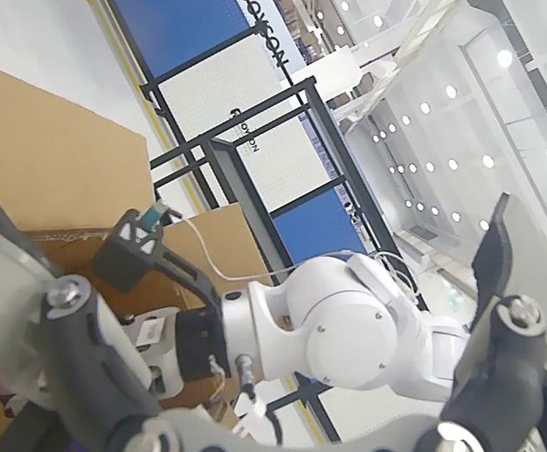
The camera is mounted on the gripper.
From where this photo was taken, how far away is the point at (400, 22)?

The point at (400, 22) sits about 6026 mm away.

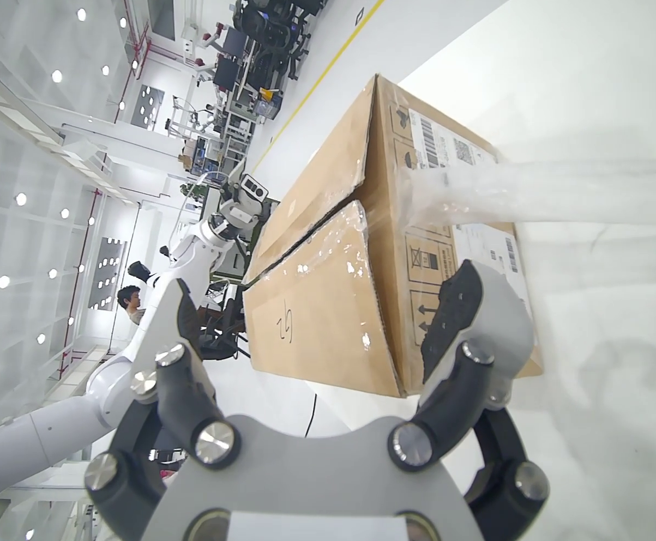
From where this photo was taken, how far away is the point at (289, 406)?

The point at (289, 406) sits about 1881 mm away.

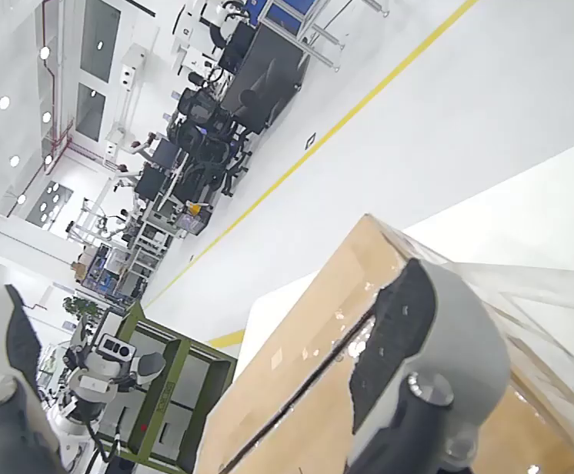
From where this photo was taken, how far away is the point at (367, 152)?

The point at (367, 152) sits about 2278 mm away.

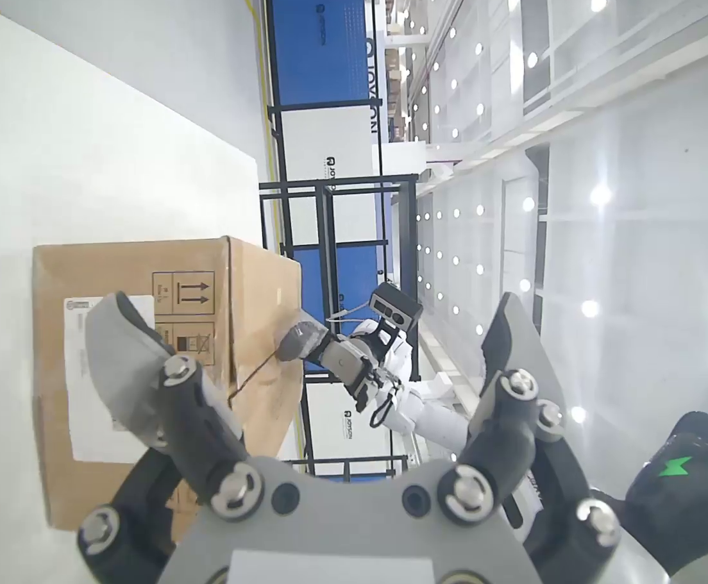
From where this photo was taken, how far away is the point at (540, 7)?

The point at (540, 7) sits about 4089 mm away.

